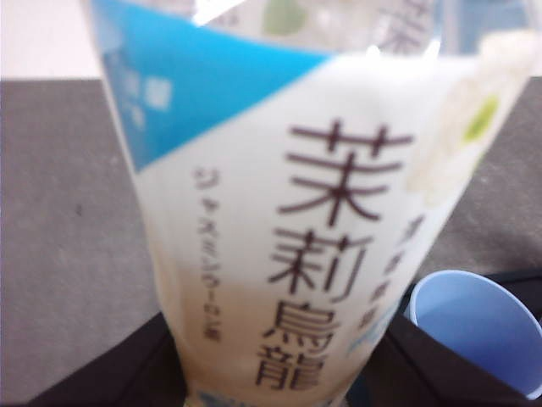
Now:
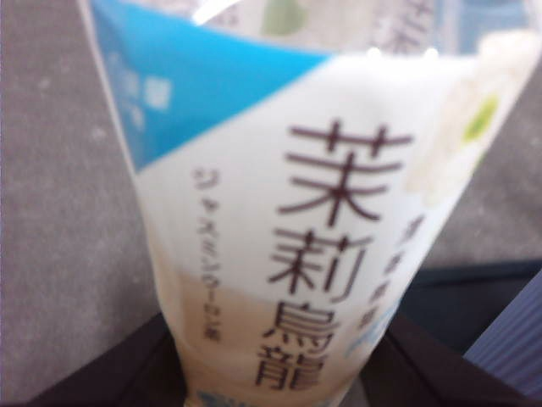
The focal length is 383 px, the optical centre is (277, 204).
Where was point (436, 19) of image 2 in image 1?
moved
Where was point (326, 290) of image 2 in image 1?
moved
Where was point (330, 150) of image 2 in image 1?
moved
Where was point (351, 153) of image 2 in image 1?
moved
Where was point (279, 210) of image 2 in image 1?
moved
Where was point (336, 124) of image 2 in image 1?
moved
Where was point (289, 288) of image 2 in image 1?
moved
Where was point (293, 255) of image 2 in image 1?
moved
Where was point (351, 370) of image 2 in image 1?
on the gripper
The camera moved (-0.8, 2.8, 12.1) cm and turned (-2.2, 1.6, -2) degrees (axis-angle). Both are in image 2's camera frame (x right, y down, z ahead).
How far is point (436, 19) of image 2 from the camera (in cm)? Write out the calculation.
In image 1: it moved, so can't triangulate
Depth by eye ≈ 6.4 cm
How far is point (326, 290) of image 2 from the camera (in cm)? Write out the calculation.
In image 1: it moved, so can't triangulate
Depth by eye ≈ 6.0 cm
